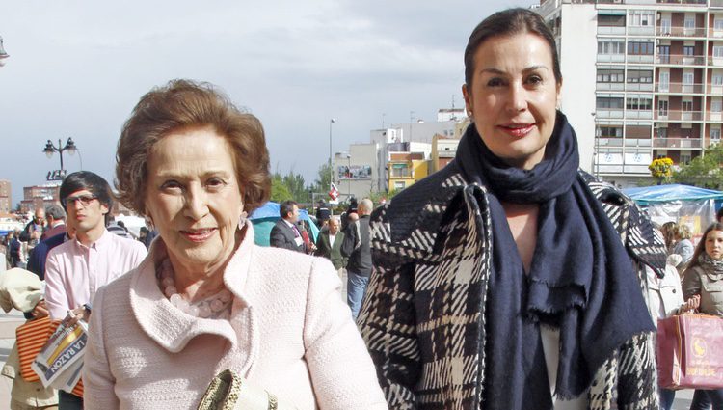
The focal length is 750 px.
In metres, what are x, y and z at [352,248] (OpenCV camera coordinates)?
(-0.14, 0.65, 11.16)

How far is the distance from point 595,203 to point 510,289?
15.9 inches

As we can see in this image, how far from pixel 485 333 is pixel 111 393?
1019 millimetres

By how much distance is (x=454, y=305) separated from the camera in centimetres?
215

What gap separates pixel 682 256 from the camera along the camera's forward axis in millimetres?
8906

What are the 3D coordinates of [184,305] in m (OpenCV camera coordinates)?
(-0.46, 0.26, 1.97)

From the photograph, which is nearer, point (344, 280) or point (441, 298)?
point (441, 298)

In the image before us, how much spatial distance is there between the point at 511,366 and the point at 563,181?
0.58 meters

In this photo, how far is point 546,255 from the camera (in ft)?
7.02

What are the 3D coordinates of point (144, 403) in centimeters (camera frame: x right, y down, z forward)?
(-53, 48, 182)

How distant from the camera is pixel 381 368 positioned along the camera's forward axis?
228cm

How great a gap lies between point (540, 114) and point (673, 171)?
6183 centimetres

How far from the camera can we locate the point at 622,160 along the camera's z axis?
68.6 metres

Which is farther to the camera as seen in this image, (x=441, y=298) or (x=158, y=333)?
(x=441, y=298)

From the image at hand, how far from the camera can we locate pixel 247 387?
159cm

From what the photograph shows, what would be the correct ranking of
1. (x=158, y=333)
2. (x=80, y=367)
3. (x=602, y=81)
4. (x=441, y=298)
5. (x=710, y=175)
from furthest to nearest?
1. (x=602, y=81)
2. (x=710, y=175)
3. (x=80, y=367)
4. (x=441, y=298)
5. (x=158, y=333)

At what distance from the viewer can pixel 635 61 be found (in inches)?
2689

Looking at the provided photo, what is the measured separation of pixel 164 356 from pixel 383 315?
0.73m

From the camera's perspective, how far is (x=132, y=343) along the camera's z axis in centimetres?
189

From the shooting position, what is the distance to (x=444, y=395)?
7.08 ft

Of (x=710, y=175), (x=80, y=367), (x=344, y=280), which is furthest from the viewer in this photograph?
(x=710, y=175)

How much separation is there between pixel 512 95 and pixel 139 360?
1.27m

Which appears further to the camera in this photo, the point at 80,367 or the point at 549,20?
the point at 549,20
